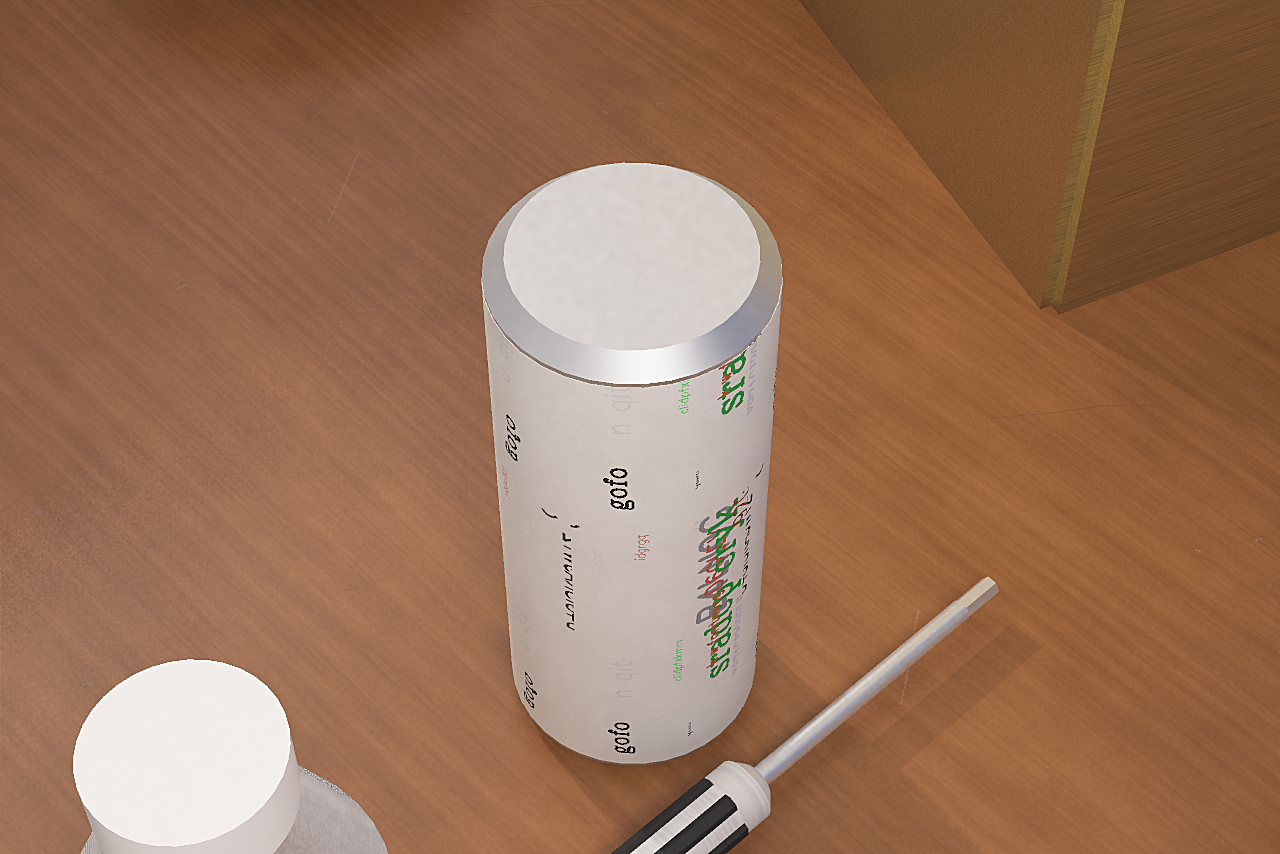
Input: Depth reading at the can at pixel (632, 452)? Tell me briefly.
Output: Roughly 40.5cm from the viewpoint.
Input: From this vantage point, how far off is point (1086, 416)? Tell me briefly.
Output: Somewhere near 55.4cm.
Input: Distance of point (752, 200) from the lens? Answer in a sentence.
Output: That's 59.9cm.
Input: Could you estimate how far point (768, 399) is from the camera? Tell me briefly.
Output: Estimated at 42.1cm.
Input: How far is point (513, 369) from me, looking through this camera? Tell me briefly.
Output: Roughly 40.3cm from the viewpoint.
